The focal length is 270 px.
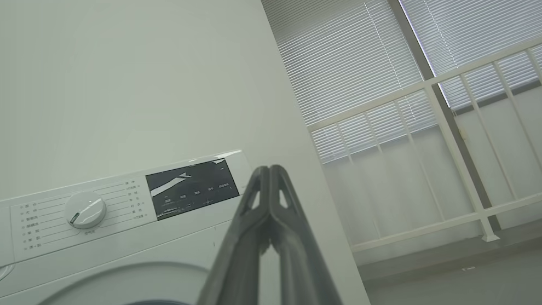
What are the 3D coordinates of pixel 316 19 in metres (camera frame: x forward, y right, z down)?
(1.679, 0.281, -0.829)

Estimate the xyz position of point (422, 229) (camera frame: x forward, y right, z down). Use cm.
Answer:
(158.8, 91.2, 46.3)

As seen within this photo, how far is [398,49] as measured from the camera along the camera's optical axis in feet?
5.089

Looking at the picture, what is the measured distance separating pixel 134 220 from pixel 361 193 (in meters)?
1.507

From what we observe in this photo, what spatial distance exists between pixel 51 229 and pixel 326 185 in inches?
43.02

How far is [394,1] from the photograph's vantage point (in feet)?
5.053

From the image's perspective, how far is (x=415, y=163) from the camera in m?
1.580

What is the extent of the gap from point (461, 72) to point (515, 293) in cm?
110.3

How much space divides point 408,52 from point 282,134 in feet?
3.120

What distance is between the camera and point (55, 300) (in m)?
0.371

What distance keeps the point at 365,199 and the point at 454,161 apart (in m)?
0.545

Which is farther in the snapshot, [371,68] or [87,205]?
[371,68]

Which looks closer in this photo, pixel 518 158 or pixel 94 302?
pixel 94 302

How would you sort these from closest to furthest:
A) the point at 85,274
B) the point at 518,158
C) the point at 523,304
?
the point at 85,274, the point at 523,304, the point at 518,158

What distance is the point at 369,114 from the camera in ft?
5.359

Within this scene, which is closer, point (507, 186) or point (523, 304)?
point (523, 304)

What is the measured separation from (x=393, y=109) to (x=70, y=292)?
5.391ft

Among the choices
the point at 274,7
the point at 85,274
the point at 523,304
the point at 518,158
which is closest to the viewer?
the point at 85,274

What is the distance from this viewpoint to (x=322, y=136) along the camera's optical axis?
1.744 meters

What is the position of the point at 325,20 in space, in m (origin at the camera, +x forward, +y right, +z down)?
(1.665, 0.336, -0.819)

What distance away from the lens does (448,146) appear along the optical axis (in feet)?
4.824

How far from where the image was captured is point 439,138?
151.3 cm

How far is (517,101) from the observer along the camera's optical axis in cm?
137.8
